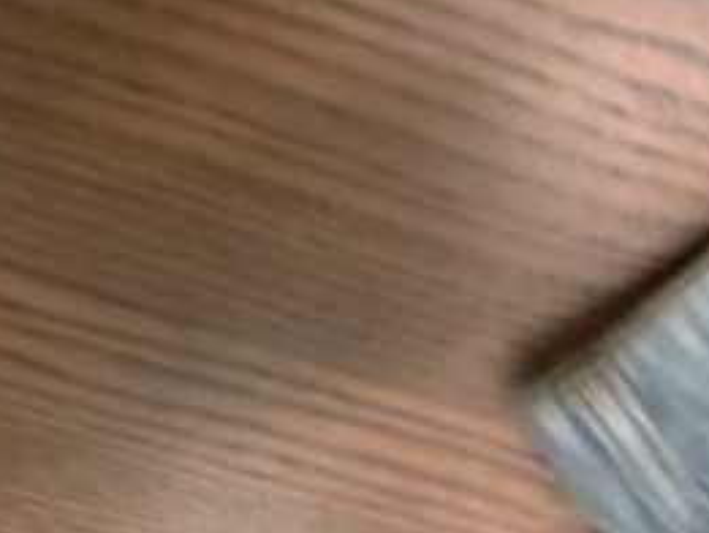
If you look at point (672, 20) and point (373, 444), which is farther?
point (373, 444)

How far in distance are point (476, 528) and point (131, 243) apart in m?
0.112

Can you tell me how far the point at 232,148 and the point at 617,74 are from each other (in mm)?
87

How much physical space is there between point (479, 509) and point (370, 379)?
46 mm

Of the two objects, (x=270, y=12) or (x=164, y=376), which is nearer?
(x=270, y=12)

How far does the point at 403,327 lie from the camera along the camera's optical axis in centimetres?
21.2

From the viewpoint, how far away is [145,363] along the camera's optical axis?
0.718ft

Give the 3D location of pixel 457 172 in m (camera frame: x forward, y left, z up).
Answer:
(0.201, -0.024, 0.021)

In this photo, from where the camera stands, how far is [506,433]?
8.60 inches

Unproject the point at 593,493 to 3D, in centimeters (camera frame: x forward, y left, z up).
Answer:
(22.2, -6.2, -5.9)

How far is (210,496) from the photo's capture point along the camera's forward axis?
0.751 feet

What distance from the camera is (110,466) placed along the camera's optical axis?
0.228 metres

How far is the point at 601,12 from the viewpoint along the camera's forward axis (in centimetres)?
18.9

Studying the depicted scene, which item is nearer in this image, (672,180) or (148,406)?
(672,180)

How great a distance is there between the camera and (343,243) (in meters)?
0.207

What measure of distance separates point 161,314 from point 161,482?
0.046 m

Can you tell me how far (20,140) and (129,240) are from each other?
0.103 ft

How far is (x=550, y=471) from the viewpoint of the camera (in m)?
0.221

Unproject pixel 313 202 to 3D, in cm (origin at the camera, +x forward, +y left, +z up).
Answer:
(20.5, 0.9, 1.4)

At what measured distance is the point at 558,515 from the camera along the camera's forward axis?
0.735ft

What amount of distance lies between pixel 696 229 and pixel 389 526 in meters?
0.108
